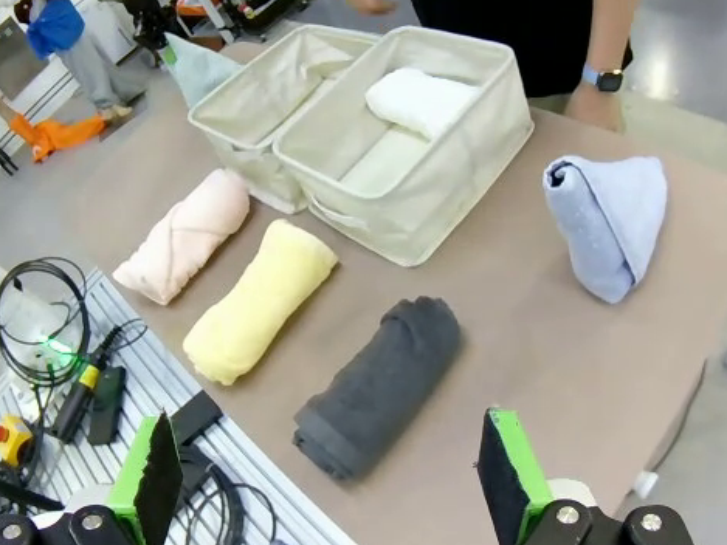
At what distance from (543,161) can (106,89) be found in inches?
127.17

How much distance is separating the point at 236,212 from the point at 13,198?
3.378 metres

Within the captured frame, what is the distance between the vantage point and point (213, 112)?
872mm

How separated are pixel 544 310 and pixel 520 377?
0.268 ft

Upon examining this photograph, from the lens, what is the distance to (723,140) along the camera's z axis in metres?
1.648

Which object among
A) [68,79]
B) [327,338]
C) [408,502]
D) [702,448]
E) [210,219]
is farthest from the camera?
[68,79]

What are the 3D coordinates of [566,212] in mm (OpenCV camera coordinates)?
(179, -51, 472)

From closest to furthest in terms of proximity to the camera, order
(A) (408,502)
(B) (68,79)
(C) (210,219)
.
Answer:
(A) (408,502) < (C) (210,219) < (B) (68,79)

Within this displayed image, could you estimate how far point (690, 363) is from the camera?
0.501 m

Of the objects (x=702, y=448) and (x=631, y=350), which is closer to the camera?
(x=631, y=350)

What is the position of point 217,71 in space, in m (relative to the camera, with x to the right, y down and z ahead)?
(-0.276, -0.384, 1.005)

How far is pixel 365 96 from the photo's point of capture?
795 millimetres

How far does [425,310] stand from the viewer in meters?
0.572

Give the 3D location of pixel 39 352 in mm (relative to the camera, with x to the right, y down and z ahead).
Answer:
(-637, 162, 978)

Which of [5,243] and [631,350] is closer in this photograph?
[631,350]

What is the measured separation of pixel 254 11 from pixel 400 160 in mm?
2767

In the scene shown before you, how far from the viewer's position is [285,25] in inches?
123.22

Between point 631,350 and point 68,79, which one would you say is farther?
point 68,79

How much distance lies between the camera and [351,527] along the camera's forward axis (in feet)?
1.765

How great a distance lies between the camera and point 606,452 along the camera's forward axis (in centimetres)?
48.8

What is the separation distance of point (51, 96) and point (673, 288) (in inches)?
177.58

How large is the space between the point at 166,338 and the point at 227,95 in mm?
408

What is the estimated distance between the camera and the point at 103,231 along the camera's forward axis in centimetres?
100.9
